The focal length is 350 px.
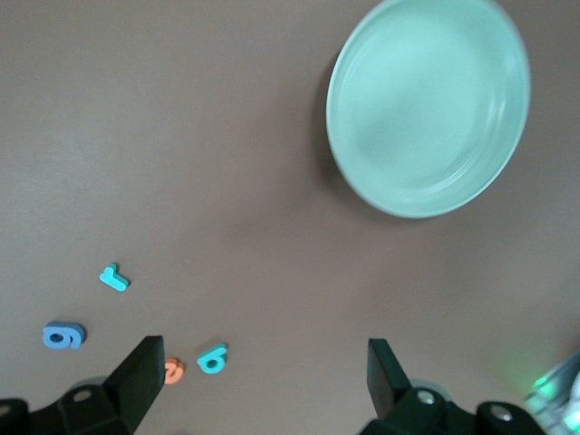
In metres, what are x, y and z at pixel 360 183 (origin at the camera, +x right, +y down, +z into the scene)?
(0.064, -0.033, 0.331)

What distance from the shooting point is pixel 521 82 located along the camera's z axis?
33.5 centimetres

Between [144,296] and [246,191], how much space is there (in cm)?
14.4

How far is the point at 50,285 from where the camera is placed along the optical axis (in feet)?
1.056

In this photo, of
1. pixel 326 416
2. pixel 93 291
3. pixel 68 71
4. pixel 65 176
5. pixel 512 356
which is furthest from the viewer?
pixel 512 356

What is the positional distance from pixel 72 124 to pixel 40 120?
2.4 cm

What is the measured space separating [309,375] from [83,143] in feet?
1.086

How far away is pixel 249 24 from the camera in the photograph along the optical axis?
29.3cm

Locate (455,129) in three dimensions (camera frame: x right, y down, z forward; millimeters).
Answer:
(162, -89, 346)

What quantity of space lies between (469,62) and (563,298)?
0.322 meters

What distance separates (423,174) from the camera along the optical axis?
0.351 metres

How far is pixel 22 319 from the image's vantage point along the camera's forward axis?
326 millimetres

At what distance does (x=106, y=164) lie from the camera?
303mm

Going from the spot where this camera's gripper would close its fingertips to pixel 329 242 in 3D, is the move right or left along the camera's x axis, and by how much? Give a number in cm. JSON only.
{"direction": "right", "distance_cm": 4.9}

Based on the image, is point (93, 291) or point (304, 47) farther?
point (93, 291)

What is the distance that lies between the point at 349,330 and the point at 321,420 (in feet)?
0.415

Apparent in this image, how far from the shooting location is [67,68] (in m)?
0.279

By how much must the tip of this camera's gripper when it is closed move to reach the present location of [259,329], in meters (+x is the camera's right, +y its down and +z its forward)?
(-0.024, 0.058, 0.210)

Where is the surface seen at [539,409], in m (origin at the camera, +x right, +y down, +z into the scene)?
(0.347, 0.267, 0.488)

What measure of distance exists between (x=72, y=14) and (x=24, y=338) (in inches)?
11.50

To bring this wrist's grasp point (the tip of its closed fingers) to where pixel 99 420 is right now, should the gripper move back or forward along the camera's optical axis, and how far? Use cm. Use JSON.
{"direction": "back", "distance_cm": 7.0}

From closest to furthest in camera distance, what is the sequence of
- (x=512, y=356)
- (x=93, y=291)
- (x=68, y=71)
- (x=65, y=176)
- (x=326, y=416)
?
(x=68, y=71), (x=65, y=176), (x=93, y=291), (x=326, y=416), (x=512, y=356)

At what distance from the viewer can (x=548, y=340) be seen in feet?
1.490

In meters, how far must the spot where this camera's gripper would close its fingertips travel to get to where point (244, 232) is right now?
0.187

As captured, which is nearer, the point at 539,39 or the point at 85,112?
the point at 85,112

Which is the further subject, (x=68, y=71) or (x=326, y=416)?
(x=326, y=416)

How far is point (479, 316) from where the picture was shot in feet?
1.387
